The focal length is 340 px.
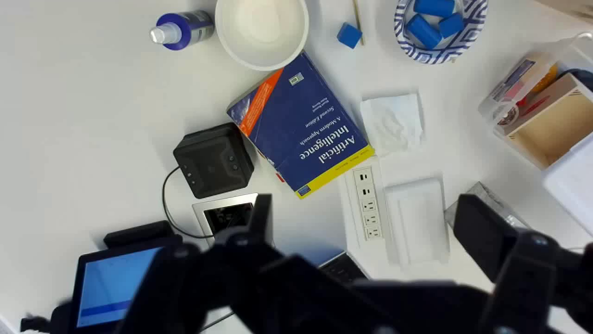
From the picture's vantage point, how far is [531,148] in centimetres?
64.5

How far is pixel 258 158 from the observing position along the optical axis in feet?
2.439

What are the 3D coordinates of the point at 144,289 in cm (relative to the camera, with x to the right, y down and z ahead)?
(-4.2, 3.3, 9.2)

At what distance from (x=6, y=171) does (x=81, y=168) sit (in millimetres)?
179

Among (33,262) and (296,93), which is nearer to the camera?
(296,93)

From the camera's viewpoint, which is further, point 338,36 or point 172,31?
point 338,36

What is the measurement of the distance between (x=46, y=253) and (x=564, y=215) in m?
1.280

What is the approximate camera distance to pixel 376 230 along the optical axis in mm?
814

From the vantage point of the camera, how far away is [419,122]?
25.64 inches

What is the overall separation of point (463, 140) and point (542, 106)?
14.8cm

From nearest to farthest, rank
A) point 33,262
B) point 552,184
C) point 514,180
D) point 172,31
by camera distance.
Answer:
1. point 172,31
2. point 552,184
3. point 514,180
4. point 33,262

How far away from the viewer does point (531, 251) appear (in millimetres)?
112

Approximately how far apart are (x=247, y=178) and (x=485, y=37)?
521mm

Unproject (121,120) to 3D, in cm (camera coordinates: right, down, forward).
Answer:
(-37.5, -10.0, 71.7)

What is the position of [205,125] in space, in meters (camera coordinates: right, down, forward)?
(-0.197, -0.088, 0.715)

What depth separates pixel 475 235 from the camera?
14.4 cm

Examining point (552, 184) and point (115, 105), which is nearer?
point (552, 184)

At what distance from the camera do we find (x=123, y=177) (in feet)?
2.558

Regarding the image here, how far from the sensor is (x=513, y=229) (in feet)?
0.422

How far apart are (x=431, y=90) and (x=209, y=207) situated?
0.551 meters

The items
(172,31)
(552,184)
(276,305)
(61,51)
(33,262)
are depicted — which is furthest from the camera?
(33,262)

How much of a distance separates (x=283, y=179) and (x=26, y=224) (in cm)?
67.0

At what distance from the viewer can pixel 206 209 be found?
81.1 centimetres
